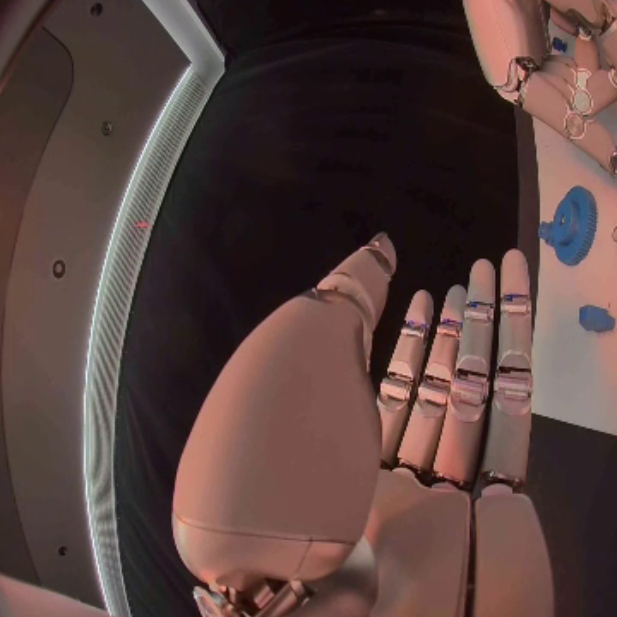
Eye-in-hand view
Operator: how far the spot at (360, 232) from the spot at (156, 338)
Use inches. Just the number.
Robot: 41.9
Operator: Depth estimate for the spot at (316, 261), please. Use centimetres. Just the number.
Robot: 73.2
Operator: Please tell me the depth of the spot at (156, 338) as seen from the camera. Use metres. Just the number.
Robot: 1.073
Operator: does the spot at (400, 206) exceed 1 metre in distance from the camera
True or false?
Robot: false
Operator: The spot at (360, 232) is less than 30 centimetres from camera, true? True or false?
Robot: false
